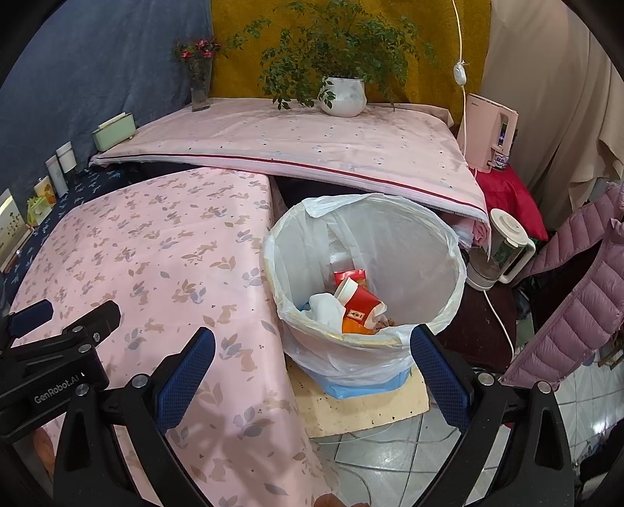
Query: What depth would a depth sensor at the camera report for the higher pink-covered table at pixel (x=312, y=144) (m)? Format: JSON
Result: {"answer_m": 0.471}
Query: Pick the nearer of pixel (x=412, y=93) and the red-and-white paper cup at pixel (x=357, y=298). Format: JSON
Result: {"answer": "red-and-white paper cup at pixel (x=357, y=298)"}
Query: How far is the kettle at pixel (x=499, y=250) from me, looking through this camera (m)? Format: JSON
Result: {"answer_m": 0.502}
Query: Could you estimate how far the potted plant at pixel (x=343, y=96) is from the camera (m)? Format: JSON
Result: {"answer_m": 0.617}
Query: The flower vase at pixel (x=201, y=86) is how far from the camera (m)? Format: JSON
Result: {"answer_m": 0.876}
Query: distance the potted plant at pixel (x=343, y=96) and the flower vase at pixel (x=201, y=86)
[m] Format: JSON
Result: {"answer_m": 0.791}
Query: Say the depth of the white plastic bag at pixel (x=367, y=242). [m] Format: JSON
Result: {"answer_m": 0.410}
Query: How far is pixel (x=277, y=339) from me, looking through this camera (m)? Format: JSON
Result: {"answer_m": 0.231}
